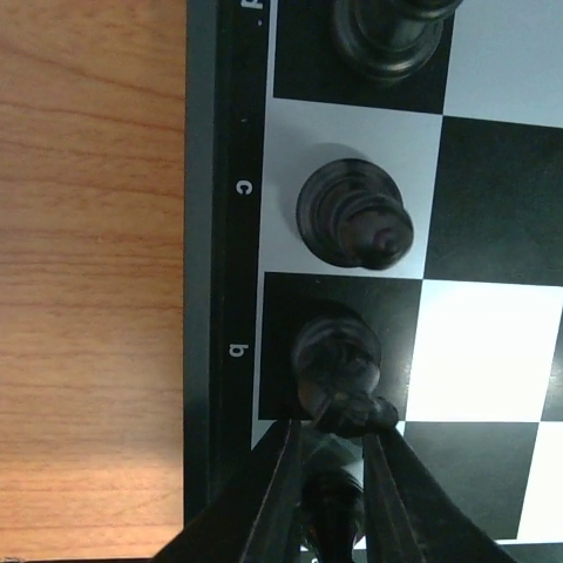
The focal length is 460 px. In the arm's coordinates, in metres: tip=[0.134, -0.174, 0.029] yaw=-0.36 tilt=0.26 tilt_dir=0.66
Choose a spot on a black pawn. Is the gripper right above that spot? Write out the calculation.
Black pawn: at (352, 217)
Where the gripper would land: (332, 439)
Error right in the image ≈ -0.003 m
Error up in the image ≈ 0.049 m
Image right, in the arm's axes = (cos(yaw), sin(yaw)) = (cos(-0.36), sin(-0.36)) = (0.936, -0.352)
Image up, in the arm's axes = (-sin(yaw), cos(yaw)) = (0.352, 0.936)
Move = error right · image right + error up · image up = -0.003 · (0.936, -0.352) + 0.049 · (0.352, 0.936) = (0.014, 0.047) m
New position = tip + move = (0.134, -0.174) + (0.014, 0.047) = (0.148, -0.127) m
Length of the move = √(0.014² + 0.047²) = 0.049 m
Lined up (within 0.02 m)? 0.049 ≥ 0.02, so no
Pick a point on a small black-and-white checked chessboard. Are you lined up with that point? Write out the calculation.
Small black-and-white checked chessboard: at (540, 319)
Where the gripper would land: (332, 439)
Error right in the image ≈ 0.044 m
Error up in the image ≈ 0.025 m
Image right, in the arm's axes = (cos(yaw), sin(yaw)) = (cos(-0.36), sin(-0.36)) = (0.936, -0.352)
Image up, in the arm's axes = (-sin(yaw), cos(yaw)) = (0.352, 0.936)
Move = error right · image right + error up · image up = 0.044 · (0.936, -0.352) + 0.025 · (0.352, 0.936) = (0.050, 0.008) m
New position = tip + move = (0.134, -0.174) + (0.050, 0.008) = (0.184, -0.166) m
Length of the move = √(0.050² + 0.008²) = 0.051 m
Lined up (within 0.02 m)? 0.051 ≥ 0.02, so no
